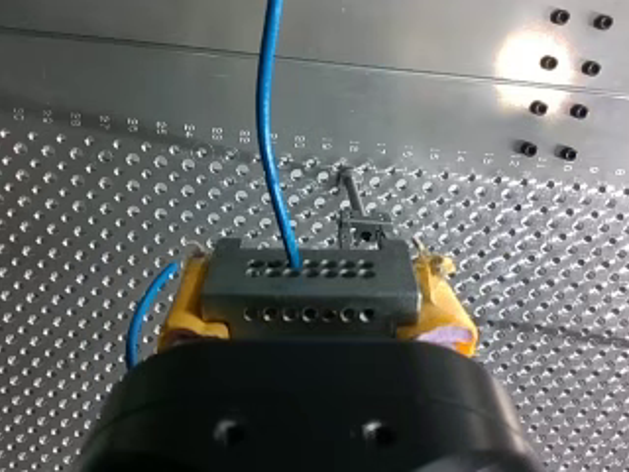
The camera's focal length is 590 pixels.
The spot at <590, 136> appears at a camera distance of 43.5 centimeters.
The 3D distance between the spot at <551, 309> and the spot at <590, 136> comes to 14.3 centimeters.
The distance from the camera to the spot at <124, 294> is 47.4 centimeters.
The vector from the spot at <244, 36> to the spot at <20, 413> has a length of 37.4 centimeters.
